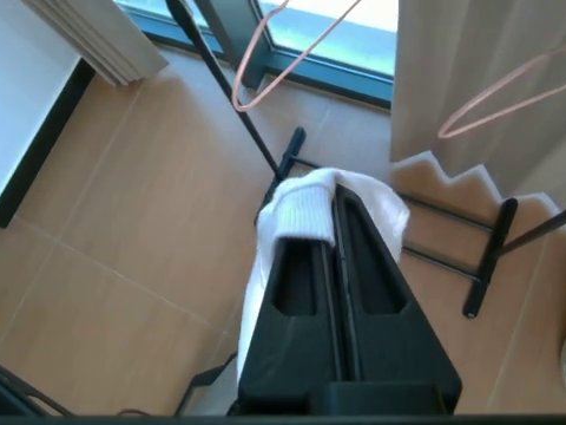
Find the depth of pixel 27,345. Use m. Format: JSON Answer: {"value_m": 1.45}
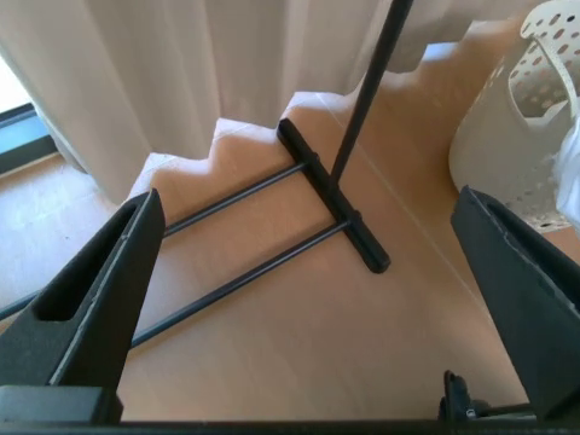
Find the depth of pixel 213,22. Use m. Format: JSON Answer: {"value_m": 0.64}
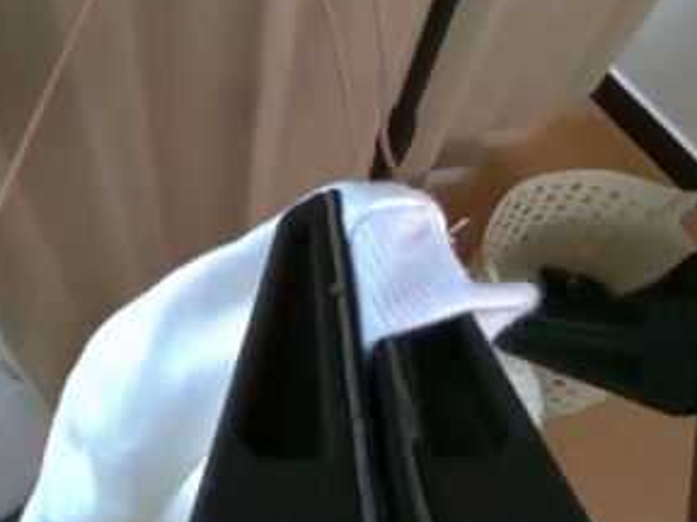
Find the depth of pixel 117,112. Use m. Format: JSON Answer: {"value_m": 0.81}
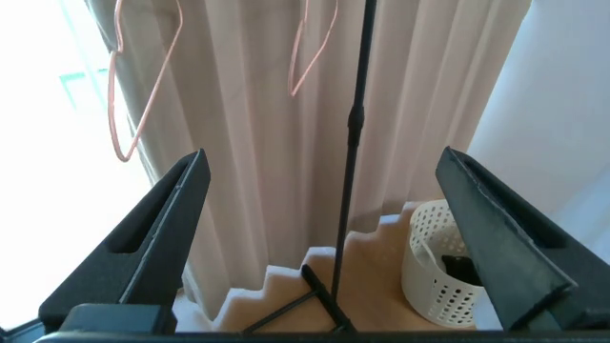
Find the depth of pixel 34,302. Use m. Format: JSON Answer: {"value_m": 1.01}
